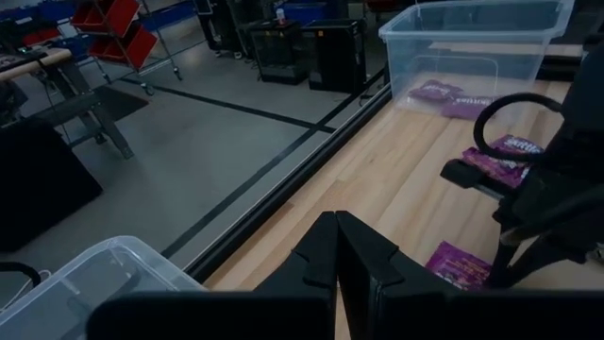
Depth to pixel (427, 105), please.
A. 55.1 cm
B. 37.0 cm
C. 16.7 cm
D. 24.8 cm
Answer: A. 55.1 cm
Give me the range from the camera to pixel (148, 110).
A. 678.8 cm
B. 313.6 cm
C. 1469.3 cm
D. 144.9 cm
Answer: B. 313.6 cm
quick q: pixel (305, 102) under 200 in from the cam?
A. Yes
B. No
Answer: A. Yes
